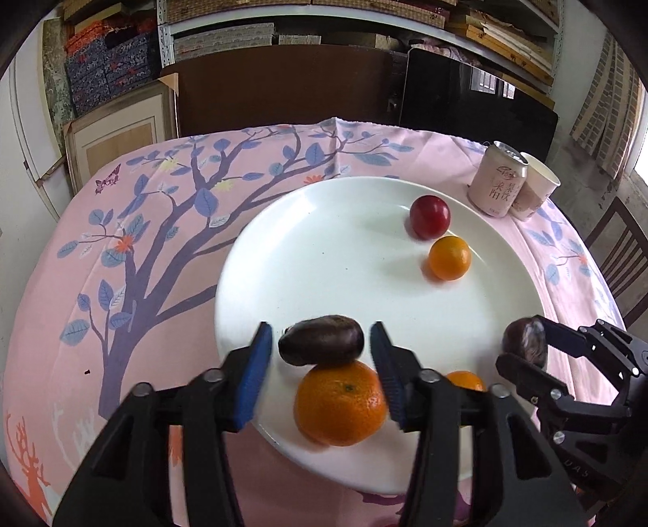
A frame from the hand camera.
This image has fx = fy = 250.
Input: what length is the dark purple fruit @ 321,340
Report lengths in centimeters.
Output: around 3.9 centimeters
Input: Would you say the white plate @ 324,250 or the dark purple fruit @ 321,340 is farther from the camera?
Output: The white plate is the farther one.
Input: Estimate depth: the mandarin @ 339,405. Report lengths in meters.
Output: 0.097 meters or so.
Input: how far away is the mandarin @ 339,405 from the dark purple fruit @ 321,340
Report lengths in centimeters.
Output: Roughly 3.1 centimeters in a straight line.
